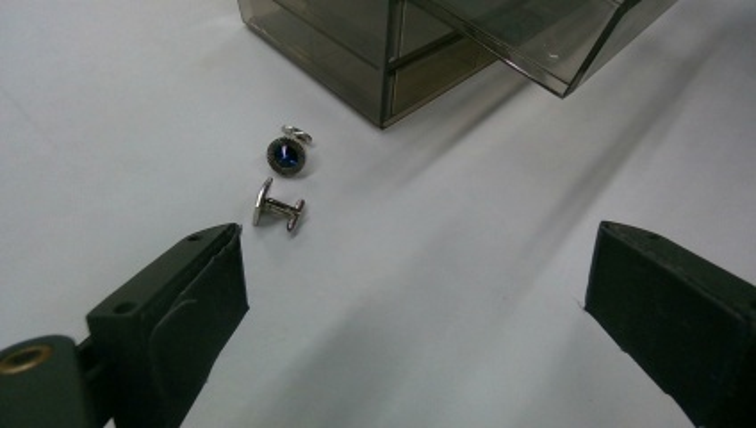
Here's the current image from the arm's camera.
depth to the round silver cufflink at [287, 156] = 179 millimeters
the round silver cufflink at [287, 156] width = 16 millimeters
